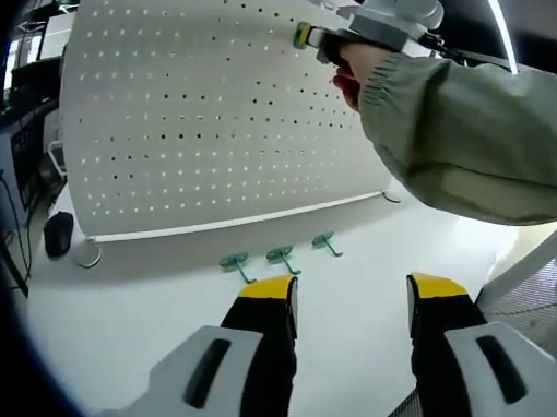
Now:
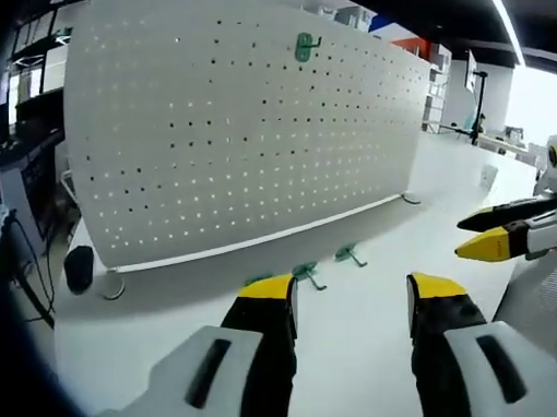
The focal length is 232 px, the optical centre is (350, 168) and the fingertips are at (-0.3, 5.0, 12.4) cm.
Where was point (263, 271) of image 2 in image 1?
[239, 251]
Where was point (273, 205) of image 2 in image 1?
[255, 188]
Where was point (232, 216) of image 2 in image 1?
[213, 195]
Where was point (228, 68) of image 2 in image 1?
[228, 46]
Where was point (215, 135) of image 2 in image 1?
[206, 112]
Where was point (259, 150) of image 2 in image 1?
[247, 131]
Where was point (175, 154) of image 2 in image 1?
[165, 126]
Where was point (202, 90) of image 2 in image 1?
[199, 65]
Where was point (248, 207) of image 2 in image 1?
[230, 187]
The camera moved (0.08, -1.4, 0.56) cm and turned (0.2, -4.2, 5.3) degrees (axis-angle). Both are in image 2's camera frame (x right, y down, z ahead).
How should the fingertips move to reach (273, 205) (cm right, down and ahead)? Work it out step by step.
In image 1: (255, 188)
Lens distortion: small
Corrected for the turn = (255, 188) rotated by (-0.2, 4.2, -5.3) degrees = (276, 196)
Shift in y = 196 - 205 = -9 px, too small to triangulate
Depth ~ 35.8 cm
Right of the camera ~ -12.5 cm
Down from the camera ~ 6.0 cm
From the fingertips = (right, down, depth) - fingertips = (-12.5, 6.0, 35.8) - (-0.3, 5.0, 12.4) = (-12.2, 1.0, 23.4) cm
Would closing now pinch that exact spot? no
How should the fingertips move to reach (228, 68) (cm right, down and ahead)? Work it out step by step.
In image 1: (228, 46)
Lens distortion: too large to triangulate
Depth ~ 24.0 cm
Right of the camera ~ -15.1 cm
Down from the camera ~ -12.5 cm
From the fingertips = (right, down, depth) - fingertips = (-15.1, -12.5, 24.0) - (-0.3, 5.0, 12.4) = (-14.8, -17.5, 11.6) cm
Would closing now pinch that exact spot? no
